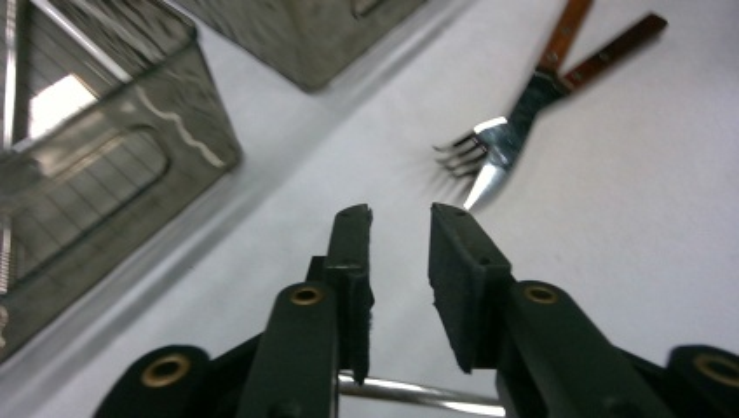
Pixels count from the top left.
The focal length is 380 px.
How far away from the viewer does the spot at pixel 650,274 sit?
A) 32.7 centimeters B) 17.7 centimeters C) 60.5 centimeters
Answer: B
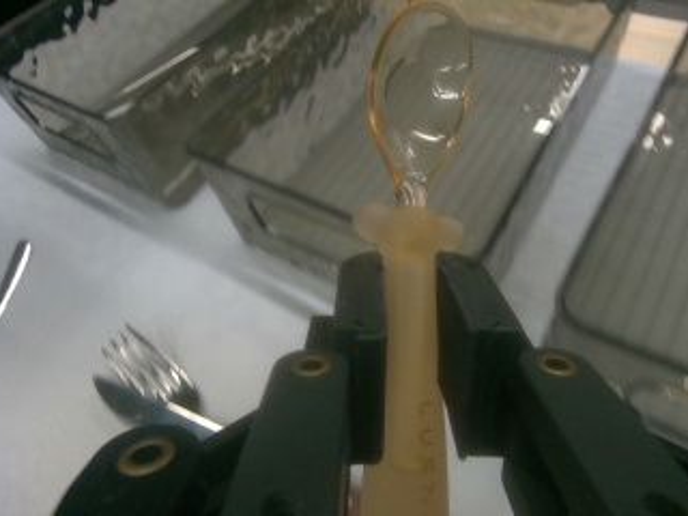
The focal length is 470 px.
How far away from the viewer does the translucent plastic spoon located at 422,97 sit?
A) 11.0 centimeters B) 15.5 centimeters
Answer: A
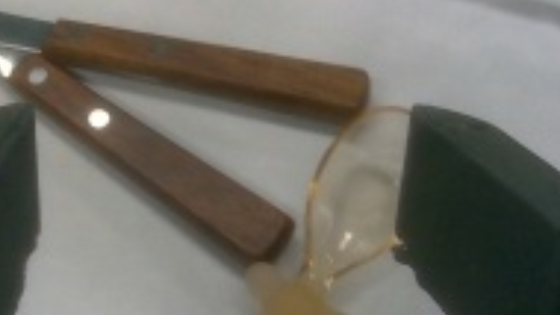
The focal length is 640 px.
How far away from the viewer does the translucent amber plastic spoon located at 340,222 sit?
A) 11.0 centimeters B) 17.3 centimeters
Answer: B
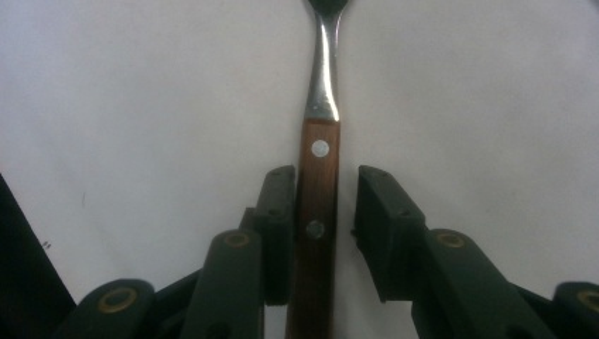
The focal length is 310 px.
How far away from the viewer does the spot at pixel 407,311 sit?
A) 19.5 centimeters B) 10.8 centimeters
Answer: B
